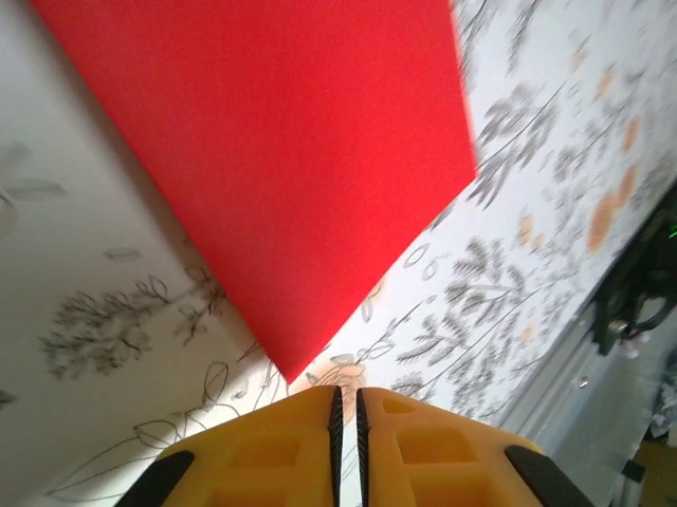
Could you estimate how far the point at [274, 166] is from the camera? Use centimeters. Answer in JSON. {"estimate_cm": 9.0}
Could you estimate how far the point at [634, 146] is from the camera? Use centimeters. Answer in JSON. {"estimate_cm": 26.1}
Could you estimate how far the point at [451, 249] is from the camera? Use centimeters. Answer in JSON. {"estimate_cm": 15.0}
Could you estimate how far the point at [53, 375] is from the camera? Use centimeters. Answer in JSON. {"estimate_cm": 7.3}
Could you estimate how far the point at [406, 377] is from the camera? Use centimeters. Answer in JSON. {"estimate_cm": 15.3}
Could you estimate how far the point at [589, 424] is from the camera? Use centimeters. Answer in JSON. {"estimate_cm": 39.5}
